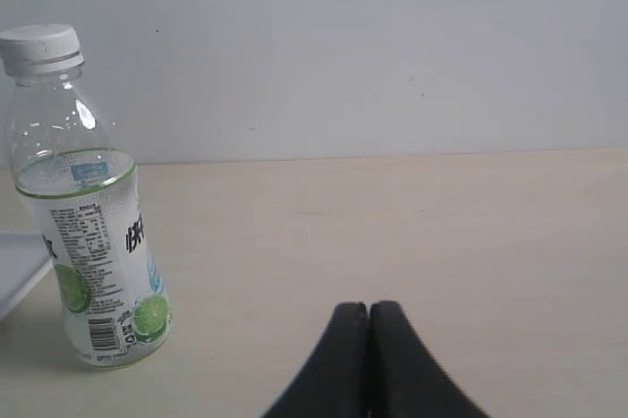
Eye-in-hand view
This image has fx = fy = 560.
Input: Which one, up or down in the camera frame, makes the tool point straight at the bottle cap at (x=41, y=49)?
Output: up
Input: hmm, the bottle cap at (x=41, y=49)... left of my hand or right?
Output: left
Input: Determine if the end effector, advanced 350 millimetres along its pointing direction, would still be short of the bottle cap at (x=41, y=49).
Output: no
